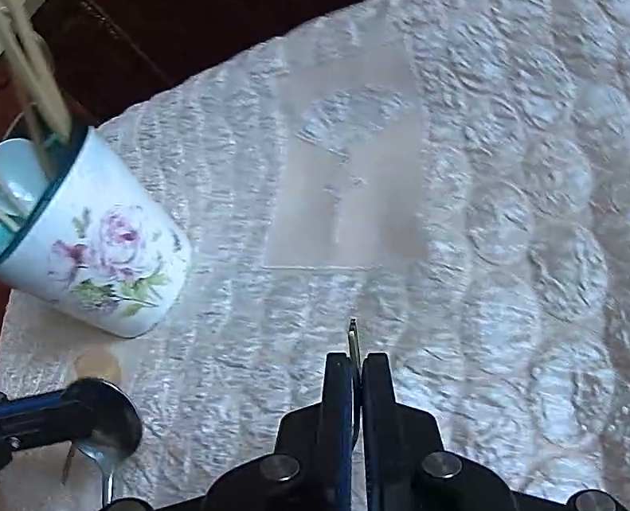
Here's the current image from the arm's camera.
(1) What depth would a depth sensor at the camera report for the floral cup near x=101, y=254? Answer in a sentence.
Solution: The floral cup near x=101, y=254 sits about 0.27 m away.
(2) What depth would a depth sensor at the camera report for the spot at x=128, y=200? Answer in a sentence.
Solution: The spot at x=128, y=200 sits about 0.29 m away.
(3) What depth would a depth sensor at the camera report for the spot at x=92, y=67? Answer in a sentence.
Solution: The spot at x=92, y=67 sits about 1.21 m away.
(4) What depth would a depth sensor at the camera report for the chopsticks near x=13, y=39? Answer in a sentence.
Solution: The chopsticks near x=13, y=39 sit about 0.21 m away.
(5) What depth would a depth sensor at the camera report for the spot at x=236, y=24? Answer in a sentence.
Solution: The spot at x=236, y=24 sits about 0.99 m away.
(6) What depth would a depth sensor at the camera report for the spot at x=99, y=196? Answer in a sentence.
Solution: The spot at x=99, y=196 sits about 0.26 m away.
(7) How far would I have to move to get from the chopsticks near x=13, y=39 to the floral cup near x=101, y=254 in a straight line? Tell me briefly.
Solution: Around 0.14 m, point to point.
